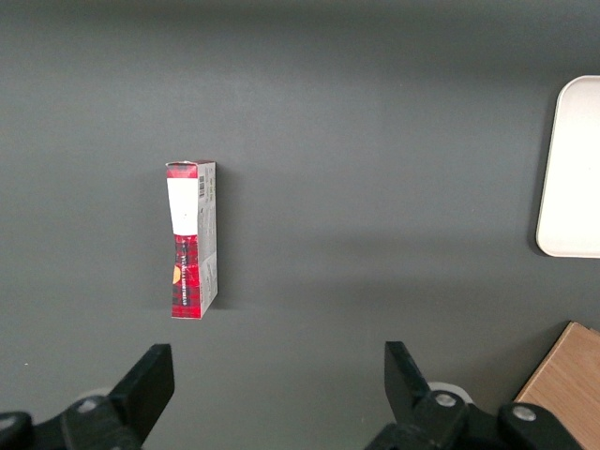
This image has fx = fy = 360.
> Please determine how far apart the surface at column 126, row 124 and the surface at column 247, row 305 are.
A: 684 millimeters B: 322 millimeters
B
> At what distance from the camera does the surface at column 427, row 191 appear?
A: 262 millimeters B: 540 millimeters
B
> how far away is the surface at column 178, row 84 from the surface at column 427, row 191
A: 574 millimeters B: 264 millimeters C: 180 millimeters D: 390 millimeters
D
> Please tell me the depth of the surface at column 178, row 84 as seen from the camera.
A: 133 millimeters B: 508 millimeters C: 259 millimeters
B
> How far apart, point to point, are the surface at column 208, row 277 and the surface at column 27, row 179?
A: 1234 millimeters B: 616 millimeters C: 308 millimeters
C
